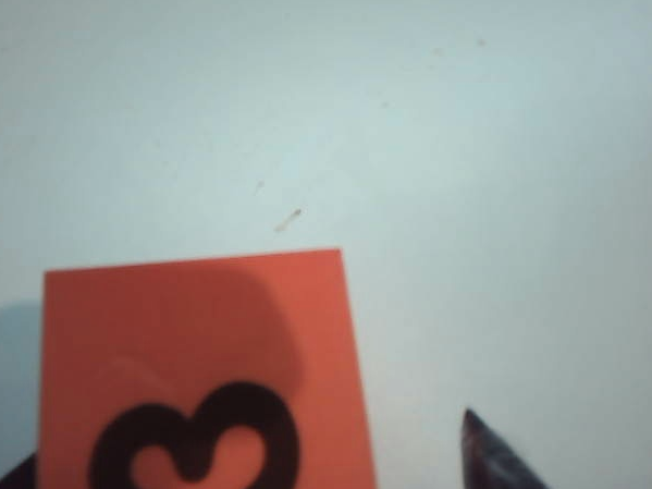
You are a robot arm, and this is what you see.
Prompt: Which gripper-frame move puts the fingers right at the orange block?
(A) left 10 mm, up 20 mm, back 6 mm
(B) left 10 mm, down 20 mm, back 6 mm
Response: A

